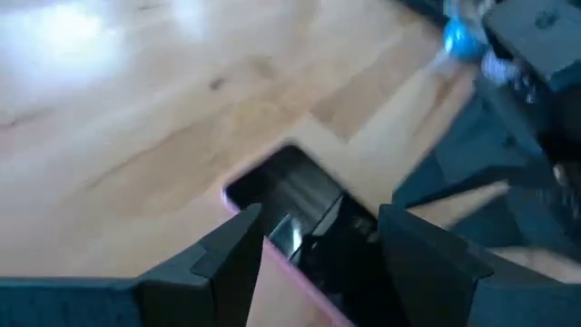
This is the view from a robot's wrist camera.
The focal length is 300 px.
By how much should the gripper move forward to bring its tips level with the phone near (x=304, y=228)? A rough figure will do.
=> 7 cm.
